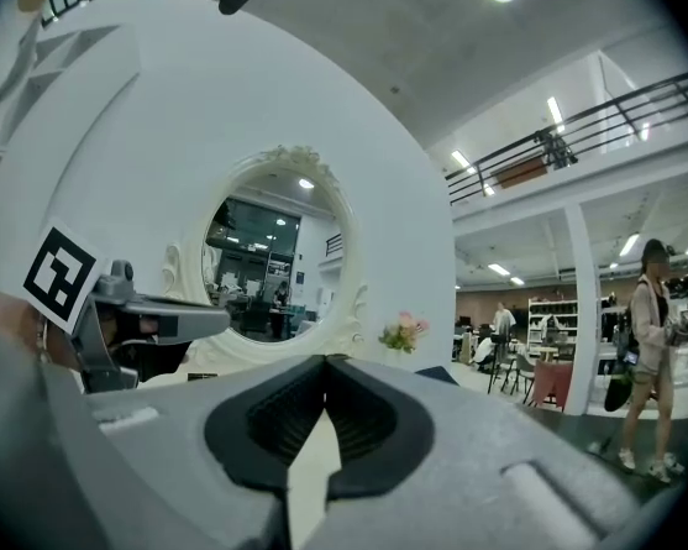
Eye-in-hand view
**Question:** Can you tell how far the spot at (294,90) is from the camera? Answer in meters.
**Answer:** 0.572

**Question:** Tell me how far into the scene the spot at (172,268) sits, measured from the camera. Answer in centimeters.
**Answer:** 35.7

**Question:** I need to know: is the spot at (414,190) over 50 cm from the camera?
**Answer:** yes

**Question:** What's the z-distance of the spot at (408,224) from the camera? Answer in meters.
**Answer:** 0.851

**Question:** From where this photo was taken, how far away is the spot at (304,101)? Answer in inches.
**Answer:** 23.4

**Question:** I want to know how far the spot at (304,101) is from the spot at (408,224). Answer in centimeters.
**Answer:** 72.6

